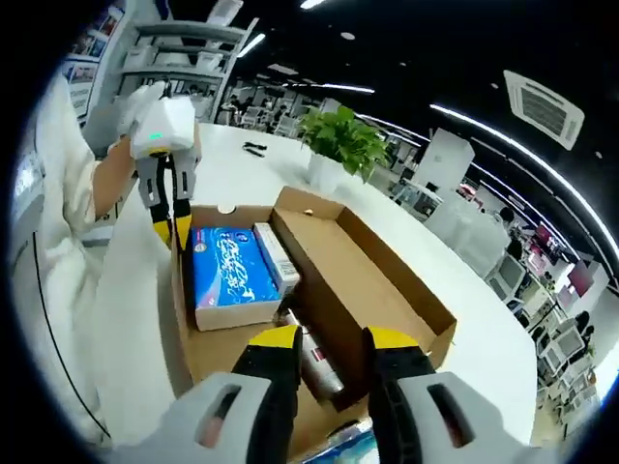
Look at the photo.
Does the blue soft pack near (225, 273) fall at a range of less than 360 millimetres from the camera?
Answer: Yes
Depth to the open shoe box near (387, 280), please.
Answer: Approximately 328 millimetres
What depth does the camera see the narrow white carton near (277, 257) at?
Answer: Approximately 259 millimetres
For this photo, is the silver cylindrical can near (318, 365) or the potted plant near (341, 144) closer to the camera?
Answer: The silver cylindrical can
Give an estimate of the distance between the silver cylindrical can near (318, 365) and the potted plant near (341, 144).
Answer: Approximately 661 millimetres
